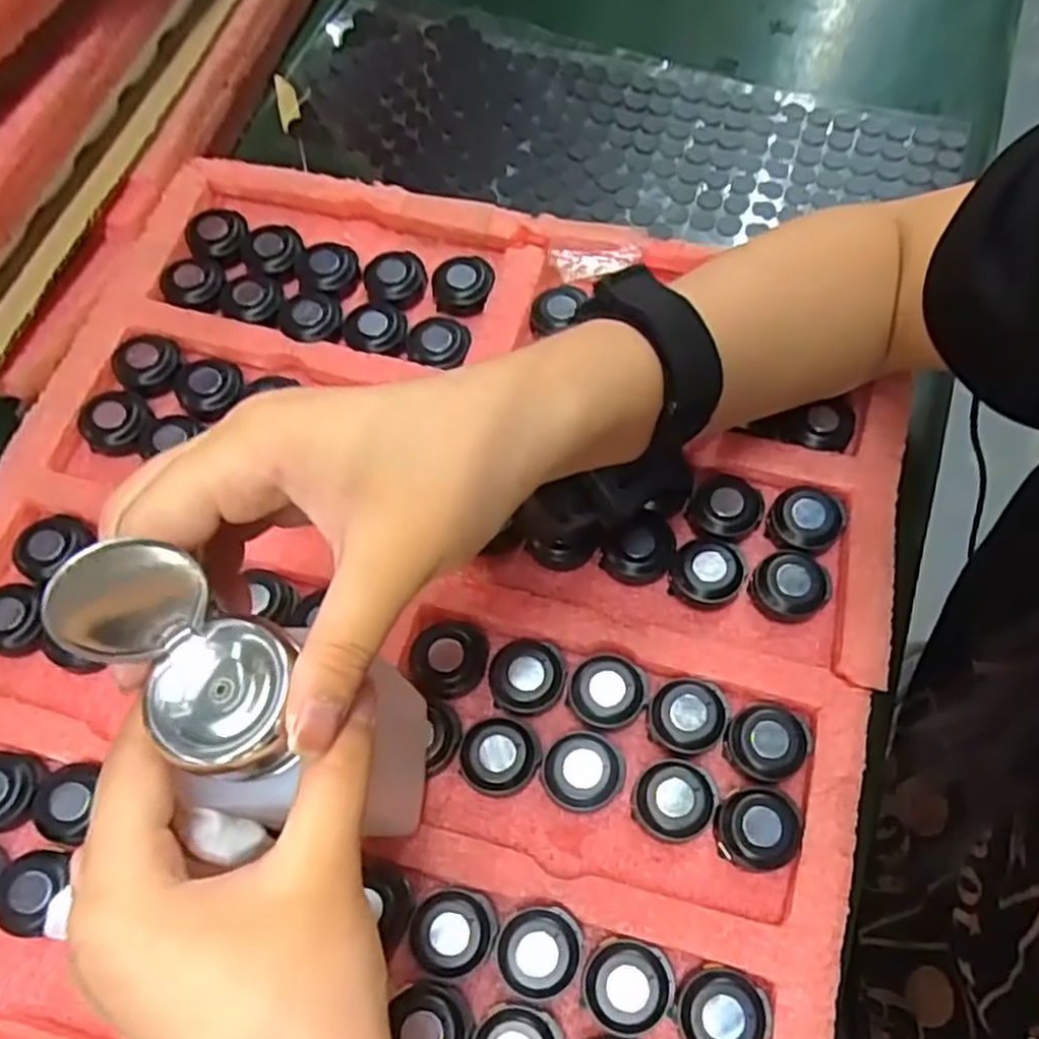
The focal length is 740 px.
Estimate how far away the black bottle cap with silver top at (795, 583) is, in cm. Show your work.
Endpoints: (749, 587), (831, 587)
Physical size ≈ 3.4 cm
Size in pixels = 831 − 749 = 82 px
Depth = focal length × physical size / size in pixels = 740 × 3.4 / 82 = 30.7 cm
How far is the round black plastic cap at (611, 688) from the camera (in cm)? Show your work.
Endpoints: (568, 692), (645, 692)
Physical size ≈ 3.0 cm
Size in pixels = 645 − 568 = 77 px
Depth = focal length × physical size / size in pixels = 740 × 3.0 / 77 = 28.8 cm
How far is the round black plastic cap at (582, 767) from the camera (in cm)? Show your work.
Endpoints: (542, 775), (622, 775)
Physical size ≈ 3.0 cm
Size in pixels = 622 − 542 = 80 px
Depth = focal length × physical size / size in pixels = 740 × 3.0 / 80 = 27.8 cm
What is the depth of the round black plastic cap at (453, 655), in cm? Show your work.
Endpoints: (407, 660), (488, 660)
Physical size ≈ 3.1 cm
Size in pixels = 488 − 407 = 81 px
Depth = focal length × physical size / size in pixels = 740 × 3.1 / 81 = 28.3 cm
